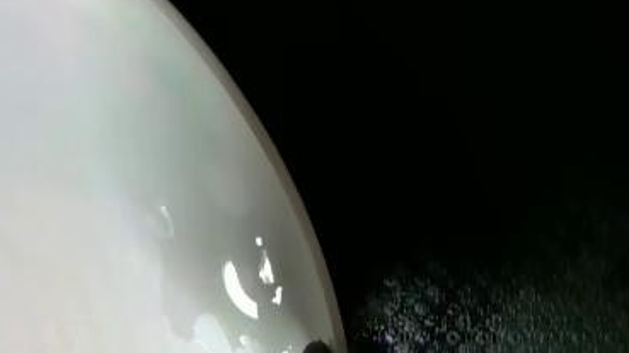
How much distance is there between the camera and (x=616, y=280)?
4.30 inches

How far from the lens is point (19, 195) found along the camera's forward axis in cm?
11.3

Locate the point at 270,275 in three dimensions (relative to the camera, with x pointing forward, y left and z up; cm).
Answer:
(10.6, 0.8, -1.9)

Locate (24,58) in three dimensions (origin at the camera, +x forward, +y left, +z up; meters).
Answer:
(0.106, 0.055, 0.022)

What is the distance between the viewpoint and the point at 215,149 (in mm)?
103

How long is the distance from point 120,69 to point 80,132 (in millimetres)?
15

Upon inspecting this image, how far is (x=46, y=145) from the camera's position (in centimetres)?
10.9

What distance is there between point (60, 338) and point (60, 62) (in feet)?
0.188

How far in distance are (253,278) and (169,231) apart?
19 millimetres

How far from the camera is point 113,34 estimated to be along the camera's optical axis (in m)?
0.103

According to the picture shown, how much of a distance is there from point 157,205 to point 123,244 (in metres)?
0.011

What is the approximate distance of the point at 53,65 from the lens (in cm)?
10.5

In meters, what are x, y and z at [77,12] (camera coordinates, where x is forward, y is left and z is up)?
(0.103, 0.043, 0.030)

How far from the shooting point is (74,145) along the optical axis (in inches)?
4.25

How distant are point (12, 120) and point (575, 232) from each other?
0.113 metres

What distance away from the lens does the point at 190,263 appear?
108 mm

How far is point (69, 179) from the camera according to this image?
0.110 meters

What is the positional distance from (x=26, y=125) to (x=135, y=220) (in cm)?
2.8
